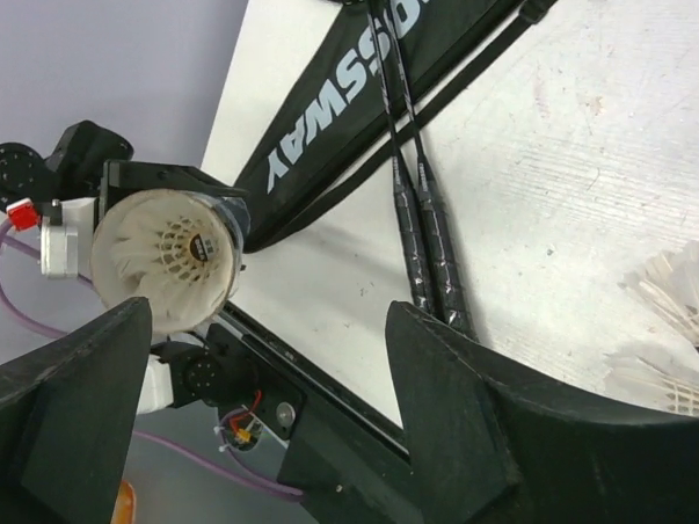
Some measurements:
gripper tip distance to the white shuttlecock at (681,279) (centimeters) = 37.1
